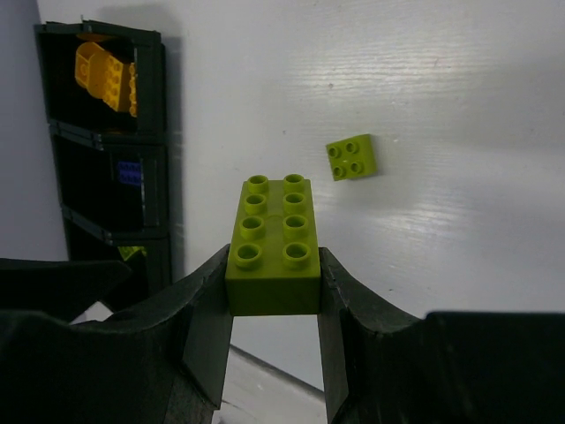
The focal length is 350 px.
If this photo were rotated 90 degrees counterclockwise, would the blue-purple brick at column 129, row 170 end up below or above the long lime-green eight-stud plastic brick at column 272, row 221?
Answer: below
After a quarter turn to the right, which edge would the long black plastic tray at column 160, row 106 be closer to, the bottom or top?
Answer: top
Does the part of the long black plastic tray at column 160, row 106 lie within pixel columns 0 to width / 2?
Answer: yes
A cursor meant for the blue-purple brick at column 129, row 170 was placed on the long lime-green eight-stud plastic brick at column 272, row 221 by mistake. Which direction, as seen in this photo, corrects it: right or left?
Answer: left
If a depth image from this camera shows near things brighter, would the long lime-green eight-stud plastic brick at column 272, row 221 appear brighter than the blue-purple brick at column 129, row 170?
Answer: yes
